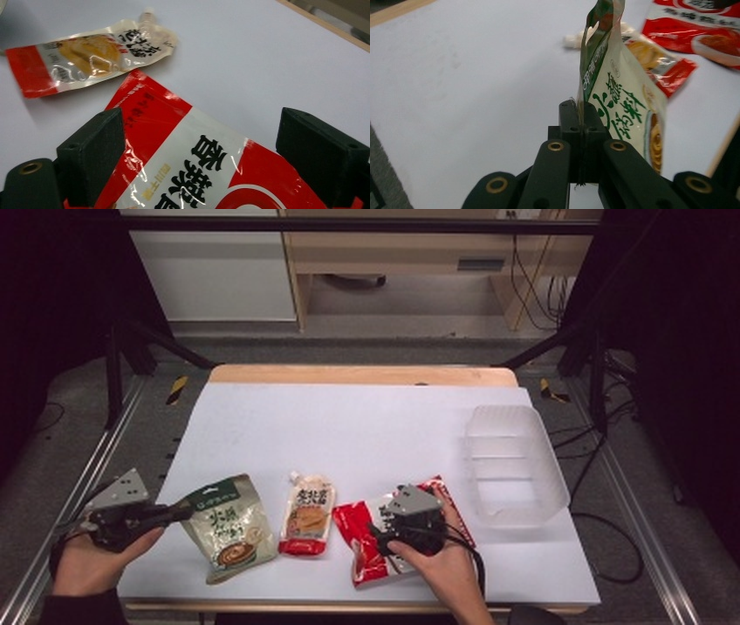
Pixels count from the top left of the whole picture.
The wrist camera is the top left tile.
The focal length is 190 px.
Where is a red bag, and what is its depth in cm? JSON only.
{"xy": [205, 170], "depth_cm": 14.1}
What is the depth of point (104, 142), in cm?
7.5
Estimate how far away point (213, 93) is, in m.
0.198
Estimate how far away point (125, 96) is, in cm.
15.8
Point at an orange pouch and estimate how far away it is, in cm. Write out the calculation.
Position in the image: (91, 54)
Endpoints: (15, 76), (173, 32)
Size in pixels = sqrt((173 - 15)^2 + (76 - 32)^2) = 164 px
Real size: about 15.7 cm
Depth = focal length * real size / size in pixels = 190 * 15.7 / 164 = 18.2 cm
